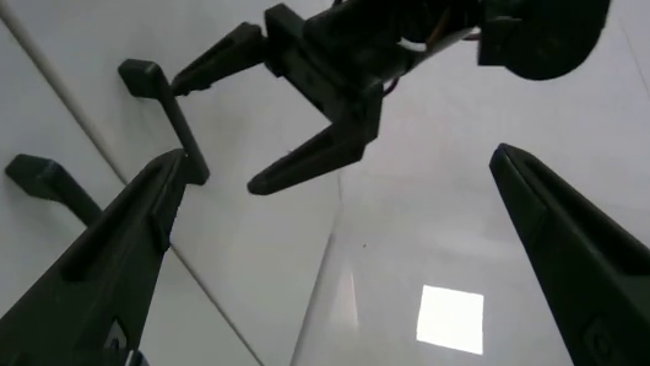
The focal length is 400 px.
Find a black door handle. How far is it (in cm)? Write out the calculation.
Location: (38, 173)
Edges: (48, 199), (65, 169)
Span in pixels = √((65 − 48)² + (199 − 169)²) = 34 px
Real span ≈ 1.8 cm
Distance from the camera = focal length × real span ÷ span in pixels = 400 × 1.8 ÷ 34 = 21.2 cm
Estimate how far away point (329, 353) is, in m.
0.781
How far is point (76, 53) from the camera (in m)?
0.227
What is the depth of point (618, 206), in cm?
84.9
